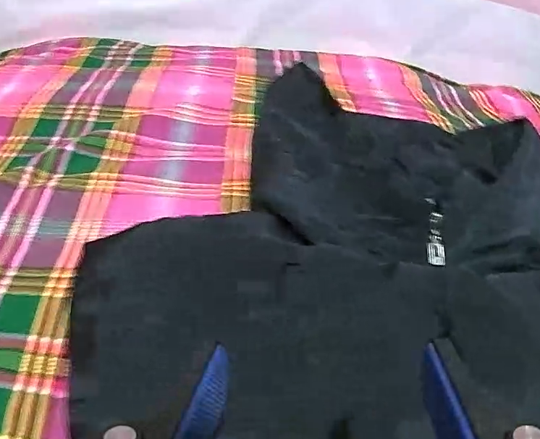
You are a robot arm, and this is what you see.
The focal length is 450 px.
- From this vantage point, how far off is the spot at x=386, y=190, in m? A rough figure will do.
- about 0.35 meters
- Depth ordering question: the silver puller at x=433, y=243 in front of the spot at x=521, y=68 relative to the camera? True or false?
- true
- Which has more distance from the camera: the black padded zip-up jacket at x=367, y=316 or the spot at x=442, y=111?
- the spot at x=442, y=111
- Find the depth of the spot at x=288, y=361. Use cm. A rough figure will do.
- about 22 centimeters
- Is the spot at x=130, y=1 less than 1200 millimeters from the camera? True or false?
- true
